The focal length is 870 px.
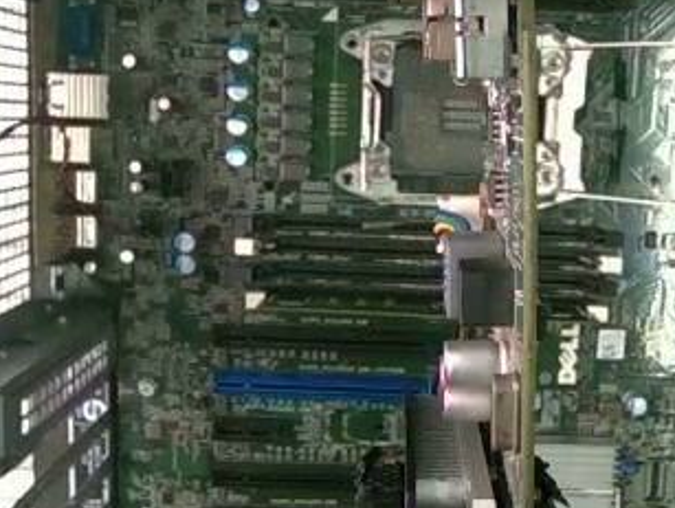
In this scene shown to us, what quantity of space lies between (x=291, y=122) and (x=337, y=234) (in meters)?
0.050

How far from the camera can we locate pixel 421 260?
360 mm

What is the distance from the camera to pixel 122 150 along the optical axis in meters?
0.362

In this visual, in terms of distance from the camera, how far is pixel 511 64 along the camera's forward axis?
4.54 inches

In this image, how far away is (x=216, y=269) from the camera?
0.369 meters

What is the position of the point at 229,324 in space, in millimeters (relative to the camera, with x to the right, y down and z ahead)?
(-45, 29, 371)

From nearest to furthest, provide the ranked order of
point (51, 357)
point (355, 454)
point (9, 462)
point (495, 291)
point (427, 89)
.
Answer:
point (495, 291)
point (9, 462)
point (51, 357)
point (427, 89)
point (355, 454)

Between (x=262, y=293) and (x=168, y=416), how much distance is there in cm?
7.3

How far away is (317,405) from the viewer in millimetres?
375

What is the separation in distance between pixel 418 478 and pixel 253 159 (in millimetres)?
252

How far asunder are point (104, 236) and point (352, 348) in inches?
4.44

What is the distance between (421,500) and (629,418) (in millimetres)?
274

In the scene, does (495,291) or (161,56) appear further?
(161,56)

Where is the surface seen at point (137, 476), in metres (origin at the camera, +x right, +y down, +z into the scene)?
(-0.086, 0.097, 0.388)

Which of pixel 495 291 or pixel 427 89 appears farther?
pixel 427 89

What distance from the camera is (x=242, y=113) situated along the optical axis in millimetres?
358

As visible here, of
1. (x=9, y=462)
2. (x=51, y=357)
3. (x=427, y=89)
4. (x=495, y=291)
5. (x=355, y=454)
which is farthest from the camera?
(x=355, y=454)

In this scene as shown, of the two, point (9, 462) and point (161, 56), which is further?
point (161, 56)

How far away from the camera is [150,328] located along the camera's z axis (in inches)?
14.81

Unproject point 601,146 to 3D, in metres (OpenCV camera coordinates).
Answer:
(0.109, -0.045, 0.349)

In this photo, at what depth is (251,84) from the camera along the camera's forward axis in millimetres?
355

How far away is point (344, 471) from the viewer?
14.88 inches

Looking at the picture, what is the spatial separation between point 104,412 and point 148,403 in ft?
0.064
